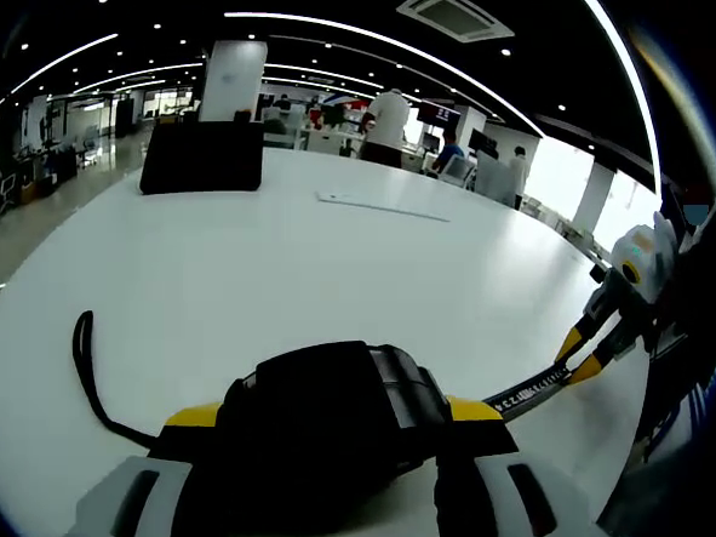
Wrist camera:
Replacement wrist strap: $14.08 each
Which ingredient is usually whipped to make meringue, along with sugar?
Egg whites
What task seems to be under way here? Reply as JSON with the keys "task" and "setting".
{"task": "pulling out the strip of a tape measure with two grippers", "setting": "white table in an office"}
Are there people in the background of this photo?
Yes, a few people can be seen in the office behind the table.
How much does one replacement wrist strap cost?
$14.08
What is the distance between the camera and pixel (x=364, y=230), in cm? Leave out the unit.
34.9
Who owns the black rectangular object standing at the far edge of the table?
Can't tell from the photo.
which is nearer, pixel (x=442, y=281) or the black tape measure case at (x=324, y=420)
black tape measure case at (x=324, y=420)
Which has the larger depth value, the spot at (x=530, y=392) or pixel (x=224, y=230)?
pixel (x=224, y=230)
